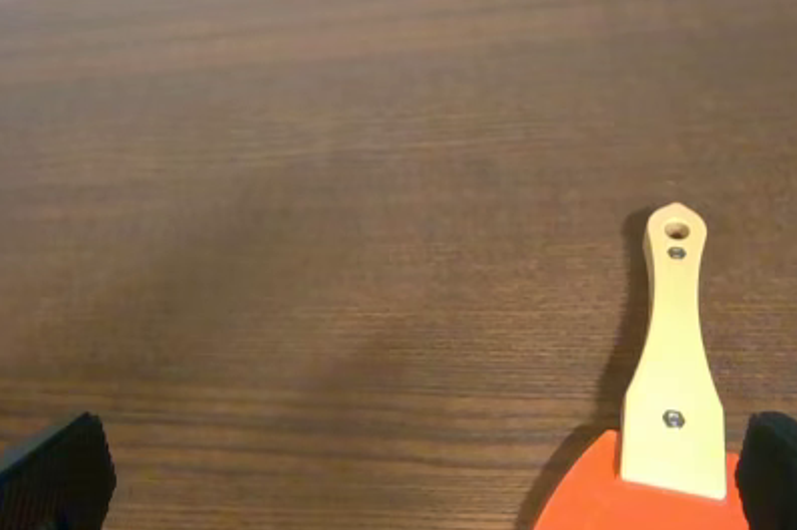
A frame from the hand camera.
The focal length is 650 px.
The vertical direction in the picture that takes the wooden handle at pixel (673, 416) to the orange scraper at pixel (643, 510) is down.
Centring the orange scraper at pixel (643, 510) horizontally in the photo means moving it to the left.
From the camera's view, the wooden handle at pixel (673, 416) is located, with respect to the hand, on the right.
